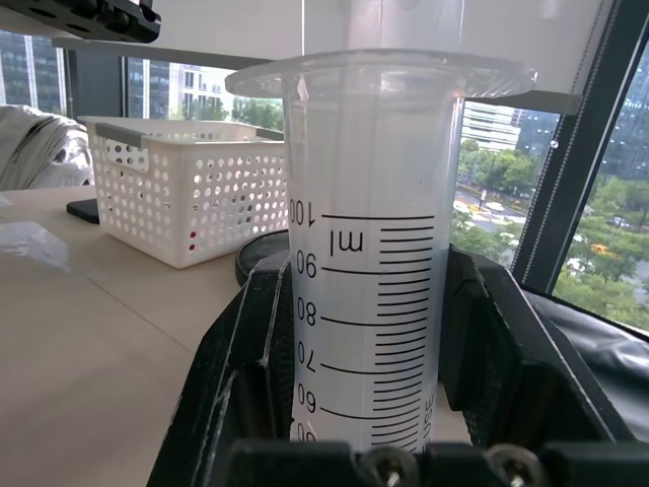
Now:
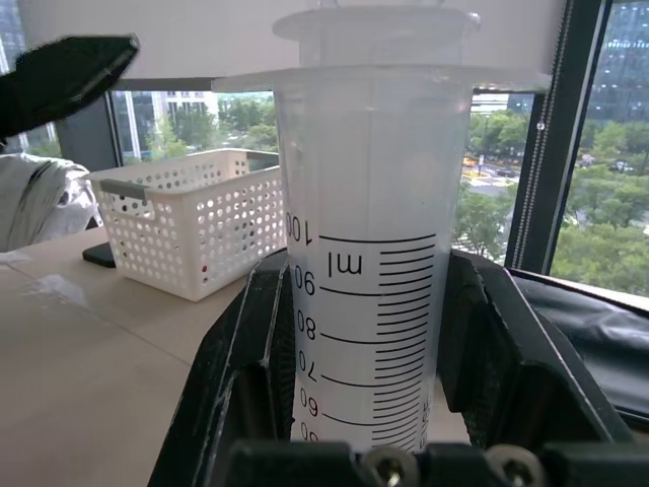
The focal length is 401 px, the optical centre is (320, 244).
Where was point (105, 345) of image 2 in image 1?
[72, 294]
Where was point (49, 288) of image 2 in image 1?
[24, 235]
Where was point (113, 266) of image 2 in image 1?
[96, 222]
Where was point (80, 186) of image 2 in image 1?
[79, 146]
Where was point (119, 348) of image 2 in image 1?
[85, 299]
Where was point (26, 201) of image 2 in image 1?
[20, 153]
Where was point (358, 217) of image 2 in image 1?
moved
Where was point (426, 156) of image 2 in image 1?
moved
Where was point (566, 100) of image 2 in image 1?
[583, 133]
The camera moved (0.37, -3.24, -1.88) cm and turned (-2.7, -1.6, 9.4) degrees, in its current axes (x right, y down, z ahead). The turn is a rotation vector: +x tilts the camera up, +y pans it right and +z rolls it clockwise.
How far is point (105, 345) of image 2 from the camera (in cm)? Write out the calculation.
In image 1: (72, 294)
Lens distortion: small
Without the rotation = (72, 294) rotated by (2.7, 1.6, -9.4) degrees = (98, 312)
Parallax in y = 312 - 345 = -33 px
Pixels from centre = 312 - 244 = 68 px
Depth = (focal length * move down - pixels from centre * move ahead) / parallax = (401 * (-3.24) - 68 * (-1.88)) / (-33) = (-1299.24 - (-127.84)) / (-33) = -1171.4 / (-33) = 35.5 cm
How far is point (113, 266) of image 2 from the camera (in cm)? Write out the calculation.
In image 1: (96, 222)
Lens distortion: small
Without the rotation = (96, 222) rotated by (2.7, 1.6, -9.4) degrees = (108, 239)
Parallax in y = 239 - 266 = -27 px
Pixels from centre = 239 - 244 = -5 px
Depth = (focal length * move down - pixels from centre * move ahead) / parallax = (401 * (-3.24) - (-5) * (-1.88)) / (-27) = (-1299.24 - 9.4) / (-27) = -1308.64 / (-27) = 48.5 cm
